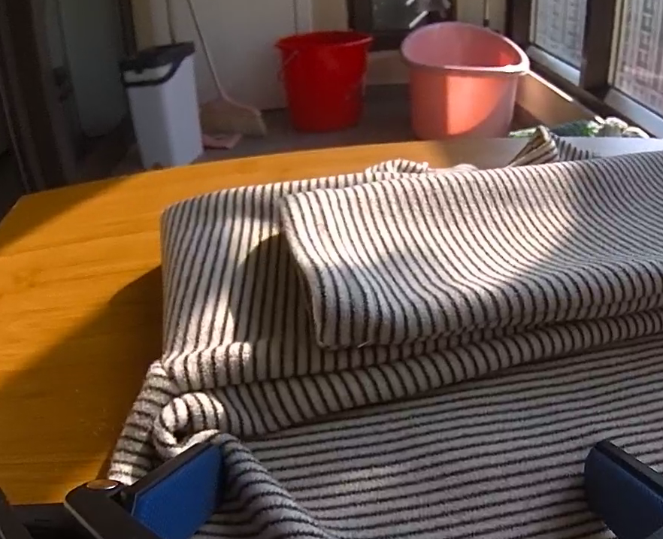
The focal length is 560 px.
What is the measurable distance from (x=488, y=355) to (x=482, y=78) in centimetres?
163.1

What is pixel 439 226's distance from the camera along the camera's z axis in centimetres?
20.2

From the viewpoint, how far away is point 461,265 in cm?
18.3

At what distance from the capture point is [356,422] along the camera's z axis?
0.17m

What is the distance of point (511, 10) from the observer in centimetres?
207.5

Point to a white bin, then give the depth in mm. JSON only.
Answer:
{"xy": [164, 101], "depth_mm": 1656}

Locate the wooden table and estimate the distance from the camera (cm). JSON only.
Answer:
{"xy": [25, 286], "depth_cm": 27.0}

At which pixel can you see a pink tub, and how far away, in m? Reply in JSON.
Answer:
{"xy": [461, 79], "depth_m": 1.635}

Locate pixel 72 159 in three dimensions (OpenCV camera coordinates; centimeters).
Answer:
(-76.6, -33.0, 150.8)

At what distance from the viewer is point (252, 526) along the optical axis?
0.413 ft

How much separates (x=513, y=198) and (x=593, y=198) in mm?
37

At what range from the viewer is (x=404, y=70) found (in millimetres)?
2230

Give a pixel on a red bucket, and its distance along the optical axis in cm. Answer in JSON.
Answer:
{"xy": [324, 79], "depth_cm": 189.3}

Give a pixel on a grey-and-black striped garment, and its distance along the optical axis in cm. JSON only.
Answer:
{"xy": [552, 286], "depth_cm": 17.0}

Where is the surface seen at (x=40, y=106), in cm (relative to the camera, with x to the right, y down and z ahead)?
(-77.3, -43.6, 129.1)

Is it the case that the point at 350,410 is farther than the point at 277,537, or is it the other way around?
the point at 350,410

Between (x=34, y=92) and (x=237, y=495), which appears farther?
(x=34, y=92)

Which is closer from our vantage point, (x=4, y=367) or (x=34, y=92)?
(x=4, y=367)

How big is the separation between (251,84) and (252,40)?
0.18 m

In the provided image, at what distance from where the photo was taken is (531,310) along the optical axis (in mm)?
168

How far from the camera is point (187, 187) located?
1.141ft
